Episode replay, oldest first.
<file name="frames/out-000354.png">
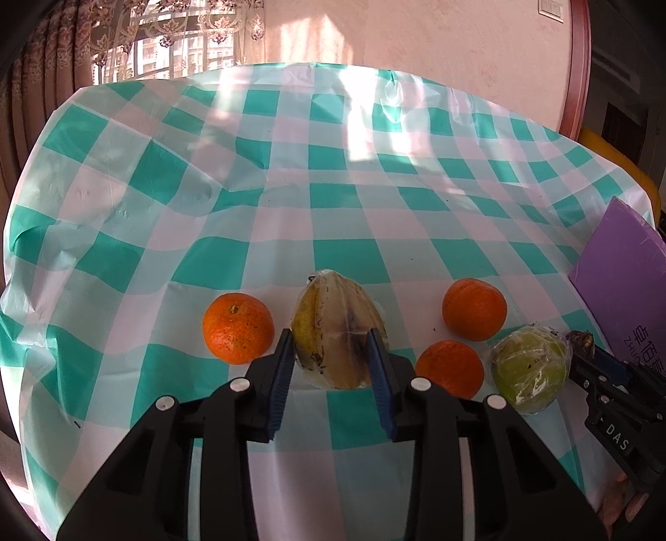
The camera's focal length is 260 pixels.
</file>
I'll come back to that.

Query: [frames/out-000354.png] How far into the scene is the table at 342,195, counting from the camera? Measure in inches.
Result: 11.5
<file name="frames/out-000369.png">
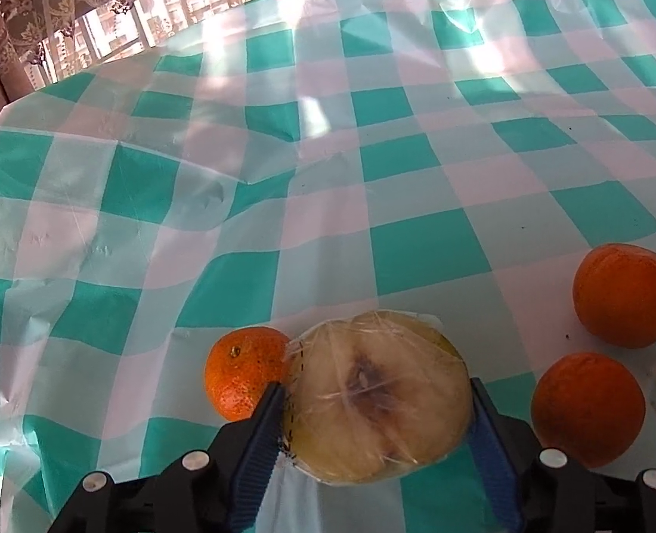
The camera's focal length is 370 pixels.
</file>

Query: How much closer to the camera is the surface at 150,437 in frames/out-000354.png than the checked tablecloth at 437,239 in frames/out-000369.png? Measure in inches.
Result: 5.7
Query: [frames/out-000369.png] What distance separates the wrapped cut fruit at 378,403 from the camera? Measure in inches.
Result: 4.0
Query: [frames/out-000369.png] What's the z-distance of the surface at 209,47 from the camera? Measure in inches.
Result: 15.3
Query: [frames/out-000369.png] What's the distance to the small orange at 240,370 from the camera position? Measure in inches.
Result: 5.0
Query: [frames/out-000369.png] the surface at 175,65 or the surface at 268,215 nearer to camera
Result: surface at 268,215
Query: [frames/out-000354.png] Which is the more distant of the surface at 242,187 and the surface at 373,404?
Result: surface at 242,187
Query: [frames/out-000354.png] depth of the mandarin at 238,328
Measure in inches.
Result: 4.9
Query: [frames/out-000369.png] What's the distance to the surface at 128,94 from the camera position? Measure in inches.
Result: 11.5
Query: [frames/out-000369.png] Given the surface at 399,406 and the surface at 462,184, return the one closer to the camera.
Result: surface at 399,406
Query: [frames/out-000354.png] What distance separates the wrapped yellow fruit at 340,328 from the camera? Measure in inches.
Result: 4.1
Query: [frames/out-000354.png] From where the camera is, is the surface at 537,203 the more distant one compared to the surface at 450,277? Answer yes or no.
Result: Yes
